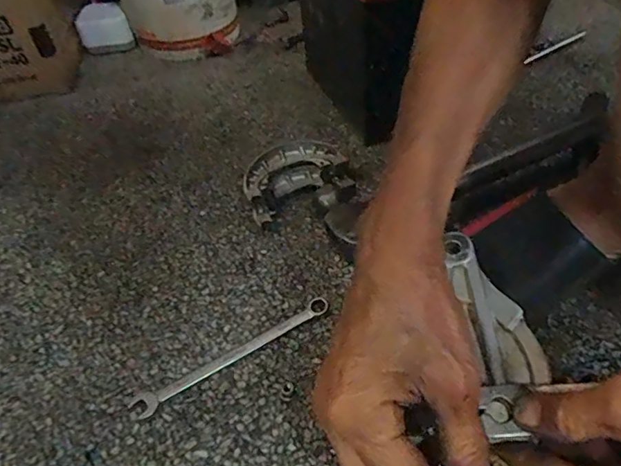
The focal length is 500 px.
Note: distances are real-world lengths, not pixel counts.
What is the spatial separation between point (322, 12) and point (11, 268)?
1.627 feet

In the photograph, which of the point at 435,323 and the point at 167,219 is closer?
the point at 435,323

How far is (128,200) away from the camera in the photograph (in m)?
0.513

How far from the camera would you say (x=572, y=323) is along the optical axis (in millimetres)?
373

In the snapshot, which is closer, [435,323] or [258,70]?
[435,323]

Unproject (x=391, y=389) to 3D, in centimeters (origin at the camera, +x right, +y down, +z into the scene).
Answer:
(3.3, 6.3, 20.3)

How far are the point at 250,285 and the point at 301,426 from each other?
0.129 meters

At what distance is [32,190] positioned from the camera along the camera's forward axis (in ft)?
1.757

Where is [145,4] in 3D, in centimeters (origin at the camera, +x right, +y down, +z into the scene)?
(-21.7, -30.2, 67.0)

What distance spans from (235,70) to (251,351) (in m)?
0.444

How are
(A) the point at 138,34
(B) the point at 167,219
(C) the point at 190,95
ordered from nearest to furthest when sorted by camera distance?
(B) the point at 167,219 < (C) the point at 190,95 < (A) the point at 138,34

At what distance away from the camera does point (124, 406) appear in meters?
0.360

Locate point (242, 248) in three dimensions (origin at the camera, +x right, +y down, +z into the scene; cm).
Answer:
(-6.1, 1.4, 45.3)

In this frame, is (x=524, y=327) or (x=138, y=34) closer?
(x=524, y=327)

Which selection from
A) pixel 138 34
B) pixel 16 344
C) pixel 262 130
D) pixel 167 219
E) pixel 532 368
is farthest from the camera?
pixel 138 34

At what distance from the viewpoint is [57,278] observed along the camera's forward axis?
450mm

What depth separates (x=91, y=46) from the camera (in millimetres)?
716

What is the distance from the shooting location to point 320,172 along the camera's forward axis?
48.9cm

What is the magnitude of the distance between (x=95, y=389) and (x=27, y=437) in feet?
0.164

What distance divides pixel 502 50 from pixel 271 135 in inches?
13.73

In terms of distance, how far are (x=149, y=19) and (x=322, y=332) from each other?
1.742 feet

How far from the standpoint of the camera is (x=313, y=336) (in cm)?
38.4

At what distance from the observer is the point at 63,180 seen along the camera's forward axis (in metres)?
0.540
